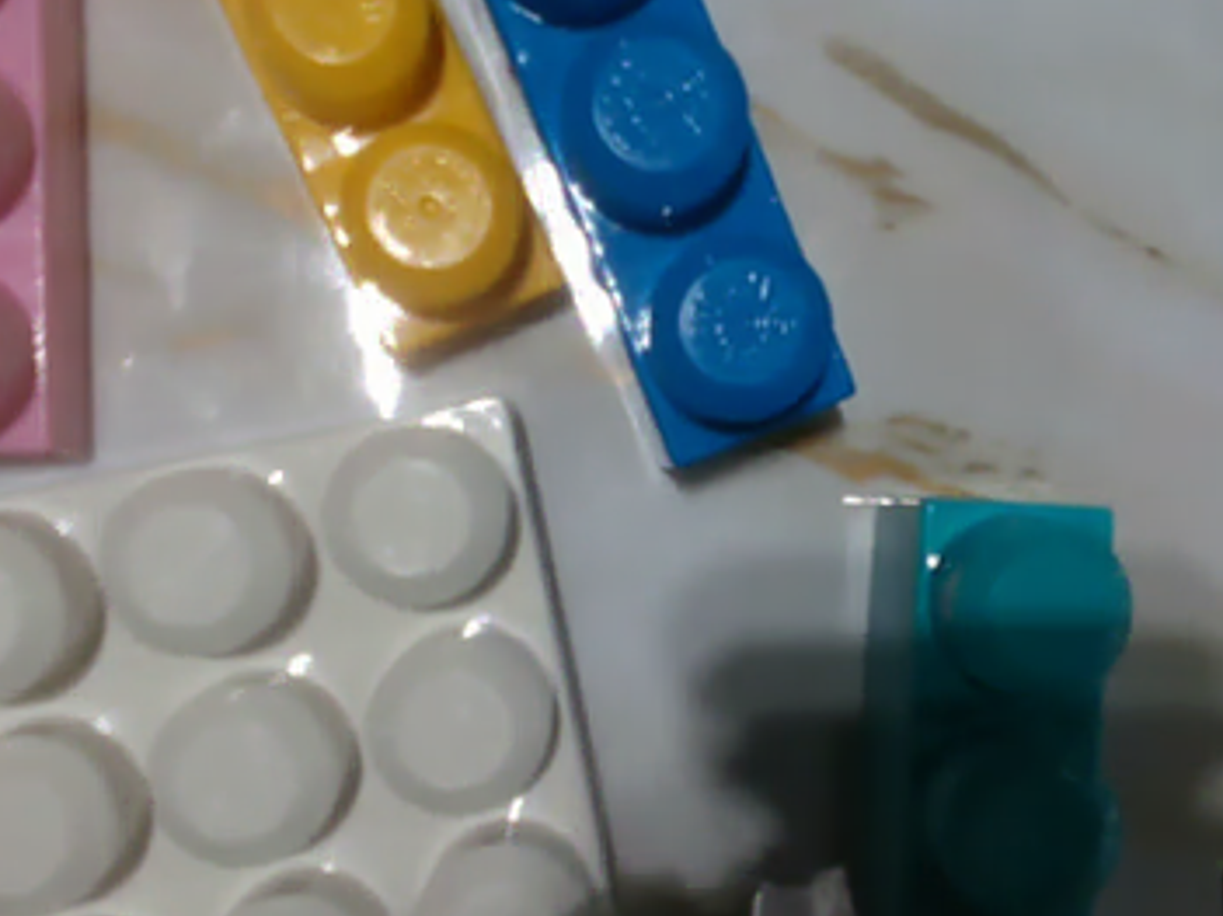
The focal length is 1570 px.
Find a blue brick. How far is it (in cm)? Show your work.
Location: (628, 74)
Opposite edges: (572, 191), (751, 121)
Size in the image = √((751 - 572)² + (191 - 121)²) = 192 px
True size ≈ 2.8 cm
Depth = focal length · true size / size in the image = 1570 · 2.8 / 192 = 22.9 cm
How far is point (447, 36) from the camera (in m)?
0.250
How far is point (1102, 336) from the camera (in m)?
0.286
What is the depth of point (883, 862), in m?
0.253
